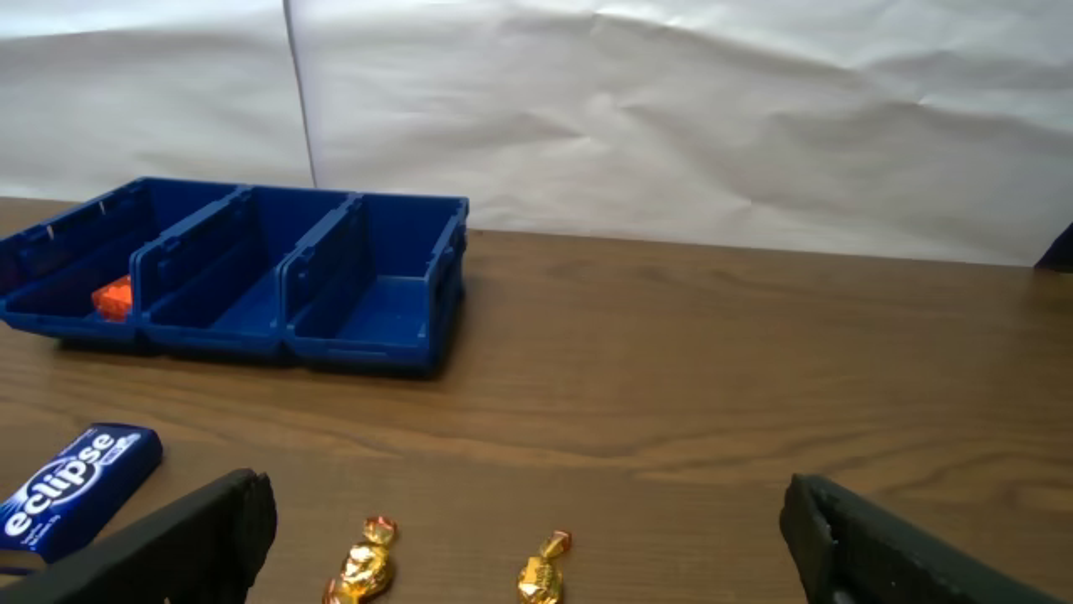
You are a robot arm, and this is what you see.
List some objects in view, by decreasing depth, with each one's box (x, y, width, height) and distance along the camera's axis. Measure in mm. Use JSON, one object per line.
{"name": "blue plastic bin", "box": [0, 178, 468, 193], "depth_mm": 468}
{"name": "orange wrapped candy", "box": [92, 275, 40, 47], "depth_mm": 399}
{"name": "gold wrapped candy", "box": [322, 517, 75, 87], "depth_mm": 254}
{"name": "blue eclipse gum pack", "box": [0, 423, 163, 151], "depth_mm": 252}

